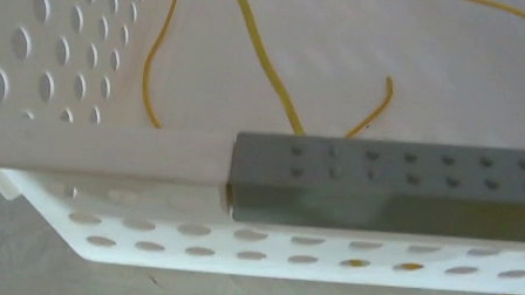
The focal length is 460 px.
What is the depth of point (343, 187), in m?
0.072
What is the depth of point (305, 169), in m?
0.075
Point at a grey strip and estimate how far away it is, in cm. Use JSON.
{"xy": [428, 196], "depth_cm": 7.2}
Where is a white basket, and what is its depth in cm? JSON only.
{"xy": [54, 142], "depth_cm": 8.3}
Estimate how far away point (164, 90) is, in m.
0.196
